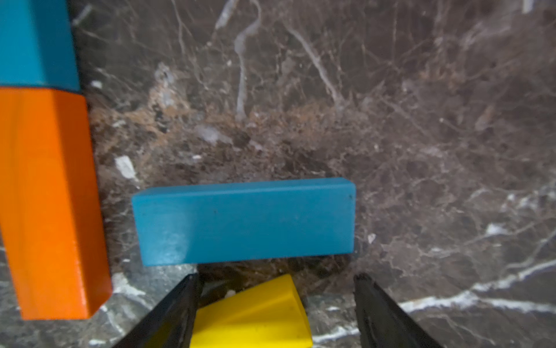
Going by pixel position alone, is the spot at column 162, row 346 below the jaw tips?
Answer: Yes
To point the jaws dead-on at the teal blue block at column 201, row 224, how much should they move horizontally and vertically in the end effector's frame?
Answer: Left 3.1 centimetres, up 3.5 centimetres
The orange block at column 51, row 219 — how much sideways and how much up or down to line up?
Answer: Left 8.8 centimetres, up 3.9 centimetres
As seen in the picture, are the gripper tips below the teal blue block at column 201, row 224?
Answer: Yes
